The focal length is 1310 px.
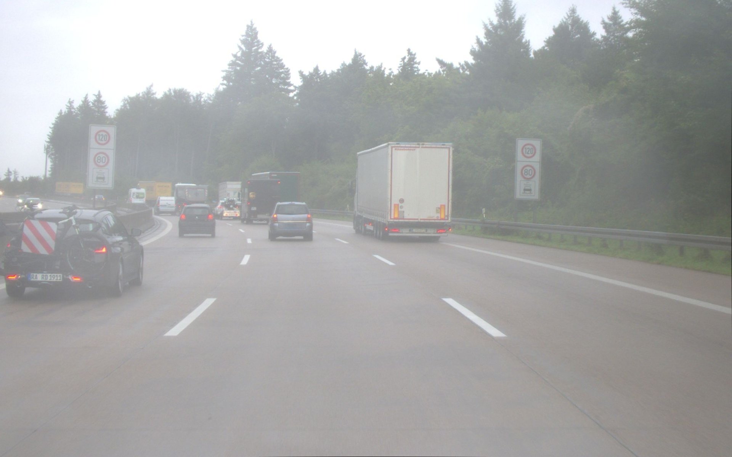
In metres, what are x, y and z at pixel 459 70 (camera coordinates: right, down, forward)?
(4.58, -7.26, 62.16)

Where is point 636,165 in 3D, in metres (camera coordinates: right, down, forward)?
(10.80, -2.29, 51.71)

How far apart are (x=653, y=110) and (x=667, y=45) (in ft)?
30.8

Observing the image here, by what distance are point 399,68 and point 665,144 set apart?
10.7 metres

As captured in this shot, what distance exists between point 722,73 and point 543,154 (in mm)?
20265

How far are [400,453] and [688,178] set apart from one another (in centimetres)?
4271

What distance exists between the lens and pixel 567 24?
61.5 meters

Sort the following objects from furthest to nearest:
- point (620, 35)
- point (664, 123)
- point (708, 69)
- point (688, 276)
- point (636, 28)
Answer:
point (620, 35)
point (664, 123)
point (636, 28)
point (708, 69)
point (688, 276)

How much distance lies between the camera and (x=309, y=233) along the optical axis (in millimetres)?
50961

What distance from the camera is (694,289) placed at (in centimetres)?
2383

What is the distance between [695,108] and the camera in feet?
138

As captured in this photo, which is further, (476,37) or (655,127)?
(476,37)

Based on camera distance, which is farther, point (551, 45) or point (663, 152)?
point (551, 45)

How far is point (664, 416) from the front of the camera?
31.6 feet

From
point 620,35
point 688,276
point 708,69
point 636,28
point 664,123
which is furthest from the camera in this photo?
point 620,35

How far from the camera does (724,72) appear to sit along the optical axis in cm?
4131

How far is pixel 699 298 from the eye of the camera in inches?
850

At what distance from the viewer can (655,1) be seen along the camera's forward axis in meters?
44.2

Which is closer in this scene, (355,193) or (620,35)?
(355,193)

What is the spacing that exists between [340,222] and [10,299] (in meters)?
33.1

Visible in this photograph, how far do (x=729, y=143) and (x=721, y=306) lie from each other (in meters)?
26.6

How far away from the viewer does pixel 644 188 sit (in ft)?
192

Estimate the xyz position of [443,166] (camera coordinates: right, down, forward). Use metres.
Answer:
(3.13, -2.23, 50.88)
